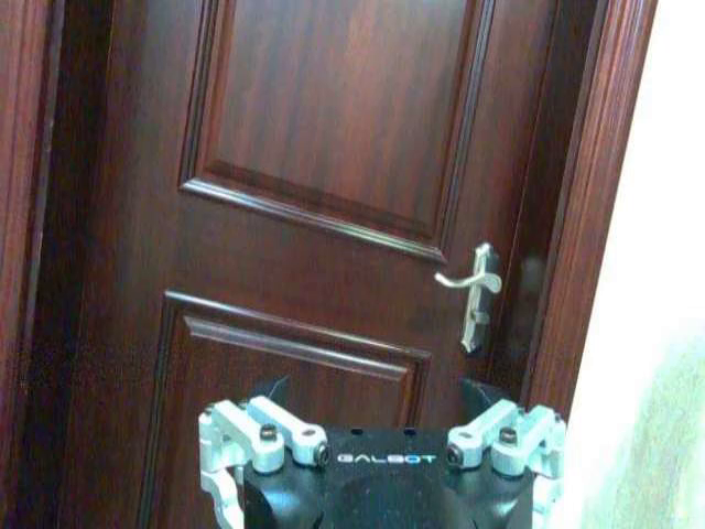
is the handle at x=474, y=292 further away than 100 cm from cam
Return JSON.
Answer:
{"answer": false}
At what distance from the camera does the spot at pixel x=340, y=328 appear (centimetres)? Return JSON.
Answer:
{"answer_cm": 60.0}
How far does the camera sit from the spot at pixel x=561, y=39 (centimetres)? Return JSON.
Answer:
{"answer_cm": 58.0}
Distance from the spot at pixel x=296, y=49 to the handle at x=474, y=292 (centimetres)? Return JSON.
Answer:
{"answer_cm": 41.5}
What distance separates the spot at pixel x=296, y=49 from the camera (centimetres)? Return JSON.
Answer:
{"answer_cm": 55.7}
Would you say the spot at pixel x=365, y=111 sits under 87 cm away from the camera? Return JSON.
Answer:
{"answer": true}
